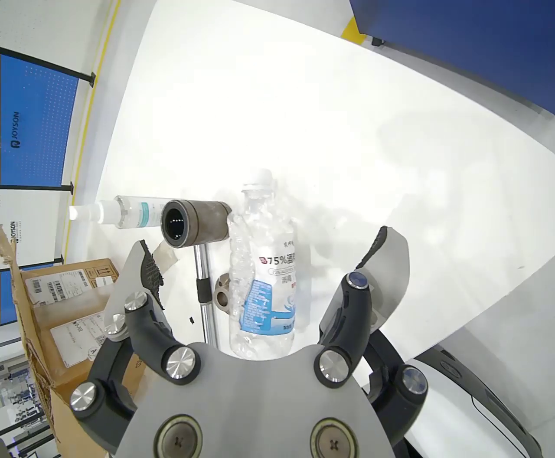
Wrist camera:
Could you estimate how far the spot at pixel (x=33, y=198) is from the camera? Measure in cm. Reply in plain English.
Seen from the camera, the spot at pixel (x=33, y=198) lies at a depth of 253 cm.
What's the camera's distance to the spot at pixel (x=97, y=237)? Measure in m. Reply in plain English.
The distance between the lens and the spot at pixel (x=97, y=237) is 0.54 m.
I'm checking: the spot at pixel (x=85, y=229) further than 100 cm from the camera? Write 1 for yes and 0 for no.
1
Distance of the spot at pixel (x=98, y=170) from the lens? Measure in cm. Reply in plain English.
Looking through the camera, the spot at pixel (x=98, y=170) is about 213 cm away.
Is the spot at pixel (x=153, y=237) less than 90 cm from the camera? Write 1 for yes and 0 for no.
1
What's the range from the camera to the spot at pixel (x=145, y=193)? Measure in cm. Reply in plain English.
The spot at pixel (x=145, y=193) is at a depth of 39 cm.
